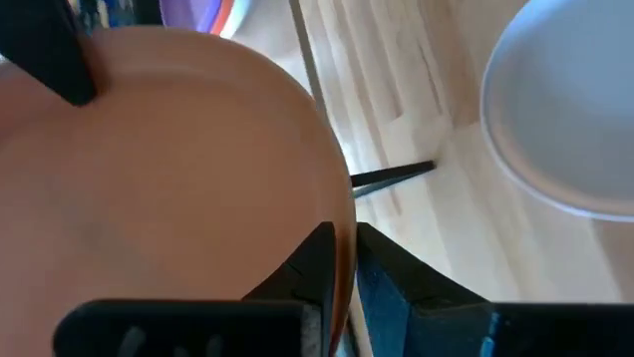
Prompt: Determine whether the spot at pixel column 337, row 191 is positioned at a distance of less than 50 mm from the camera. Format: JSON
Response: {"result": false}

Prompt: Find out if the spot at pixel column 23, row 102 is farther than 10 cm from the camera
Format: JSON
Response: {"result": true}

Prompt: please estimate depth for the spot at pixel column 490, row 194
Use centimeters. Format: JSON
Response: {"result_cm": 30.7}

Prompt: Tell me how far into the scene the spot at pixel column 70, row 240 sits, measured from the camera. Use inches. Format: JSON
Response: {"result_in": 5.6}

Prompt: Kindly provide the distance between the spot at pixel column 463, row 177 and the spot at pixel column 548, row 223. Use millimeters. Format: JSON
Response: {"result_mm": 85}

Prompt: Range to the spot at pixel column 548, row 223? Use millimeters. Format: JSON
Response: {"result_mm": 270}

